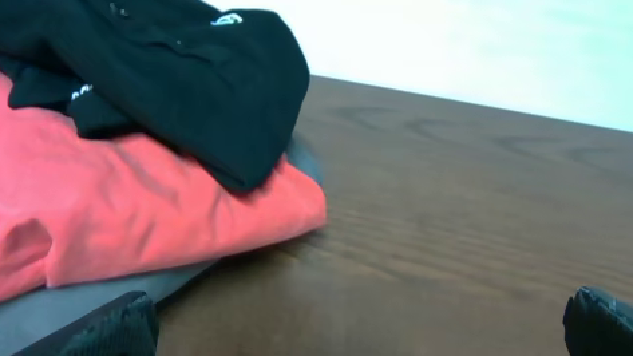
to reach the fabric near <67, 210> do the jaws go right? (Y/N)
N
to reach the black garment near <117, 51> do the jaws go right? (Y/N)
N
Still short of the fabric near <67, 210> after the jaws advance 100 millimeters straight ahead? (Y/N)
N
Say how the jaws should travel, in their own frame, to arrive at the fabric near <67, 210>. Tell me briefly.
You'd move 126 millimeters left, 29 millimeters down and 84 millimeters forward.
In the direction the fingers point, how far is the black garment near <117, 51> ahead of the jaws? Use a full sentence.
Along where the gripper points, the separation between its tips and the black garment near <117, 51> is 159 millimeters.
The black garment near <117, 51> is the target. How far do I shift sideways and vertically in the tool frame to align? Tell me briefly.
Shift 130 millimeters left and 23 millimeters up.
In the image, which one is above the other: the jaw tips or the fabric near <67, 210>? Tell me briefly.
The fabric near <67, 210> appears above the jaw tips in the image.
